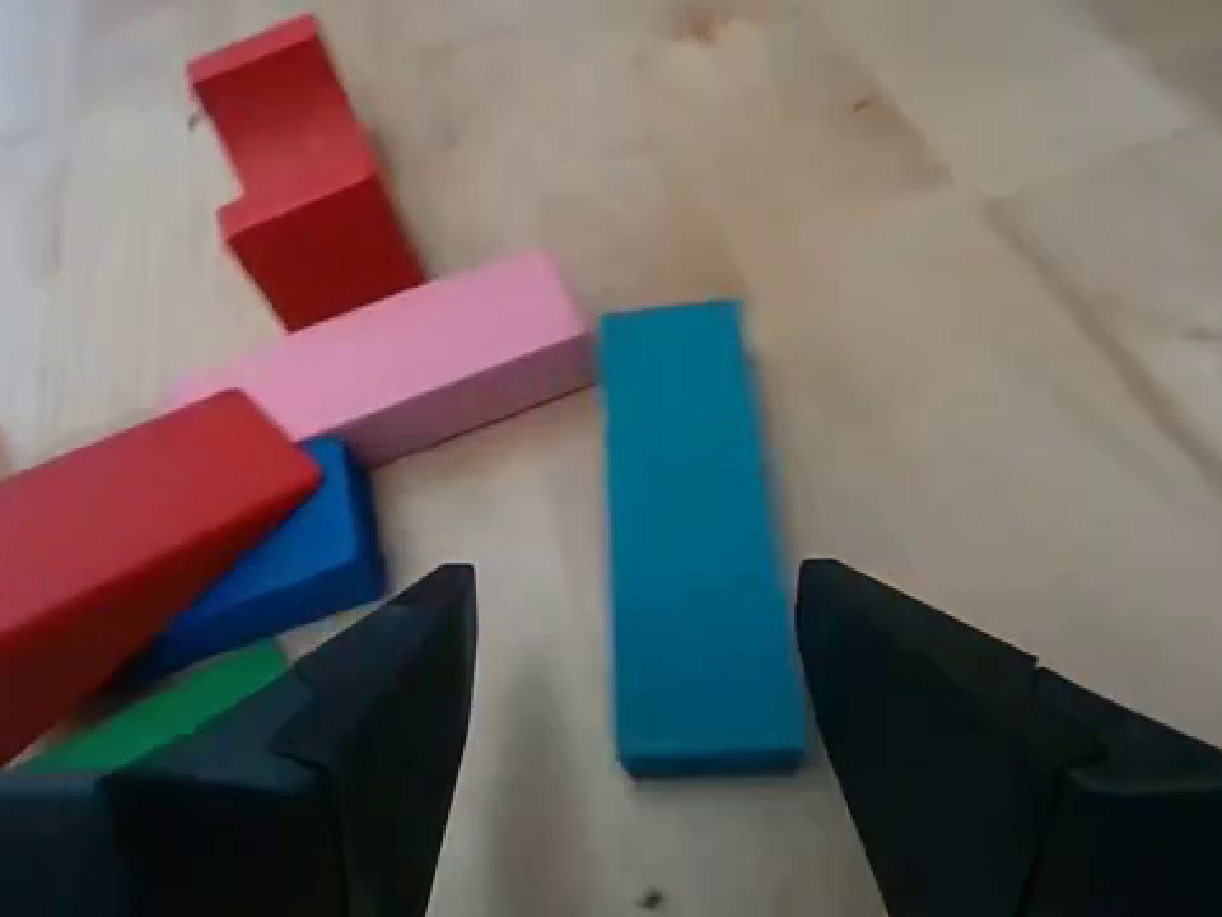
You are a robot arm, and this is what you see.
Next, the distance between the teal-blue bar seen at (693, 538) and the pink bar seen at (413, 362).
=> 5.7 cm
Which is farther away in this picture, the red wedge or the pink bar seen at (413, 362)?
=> The pink bar
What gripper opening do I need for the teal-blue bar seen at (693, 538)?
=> 2.3 cm
